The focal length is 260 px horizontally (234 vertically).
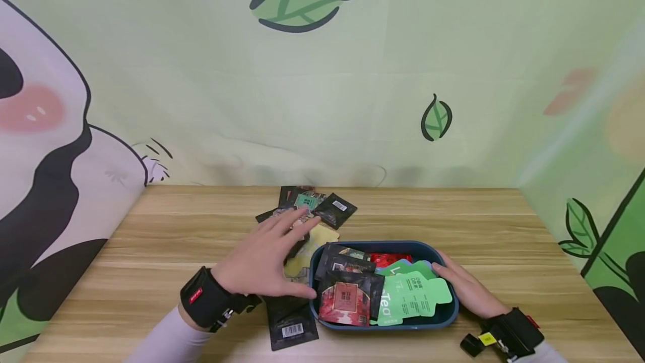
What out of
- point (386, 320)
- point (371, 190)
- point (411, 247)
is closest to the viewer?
point (386, 320)

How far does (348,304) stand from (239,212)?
1.176 ft

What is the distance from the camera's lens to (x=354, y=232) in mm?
597

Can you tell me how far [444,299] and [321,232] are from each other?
276 millimetres

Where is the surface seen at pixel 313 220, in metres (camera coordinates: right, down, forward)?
(-0.023, 0.075, 0.451)

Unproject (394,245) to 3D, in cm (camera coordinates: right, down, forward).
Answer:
(13.2, 13.9, 50.7)

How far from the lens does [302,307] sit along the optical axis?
473 mm

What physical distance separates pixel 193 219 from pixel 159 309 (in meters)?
0.223

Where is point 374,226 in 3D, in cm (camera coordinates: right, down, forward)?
(11.1, 11.5, 60.8)

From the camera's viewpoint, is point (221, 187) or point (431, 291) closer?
point (431, 291)

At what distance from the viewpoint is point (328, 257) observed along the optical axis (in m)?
0.489

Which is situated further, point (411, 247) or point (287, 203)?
point (287, 203)

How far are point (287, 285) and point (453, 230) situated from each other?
41.0 cm

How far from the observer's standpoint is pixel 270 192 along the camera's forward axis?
68.3cm

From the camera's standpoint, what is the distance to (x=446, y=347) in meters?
0.437

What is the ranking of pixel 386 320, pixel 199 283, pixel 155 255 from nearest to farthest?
pixel 199 283, pixel 386 320, pixel 155 255

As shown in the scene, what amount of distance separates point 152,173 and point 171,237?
211 mm

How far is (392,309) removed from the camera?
1.391 feet

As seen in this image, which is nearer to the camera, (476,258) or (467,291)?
(467,291)

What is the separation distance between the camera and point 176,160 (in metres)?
0.632

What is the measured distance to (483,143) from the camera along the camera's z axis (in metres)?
0.572

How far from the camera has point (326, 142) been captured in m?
0.571

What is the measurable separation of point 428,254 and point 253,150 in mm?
440
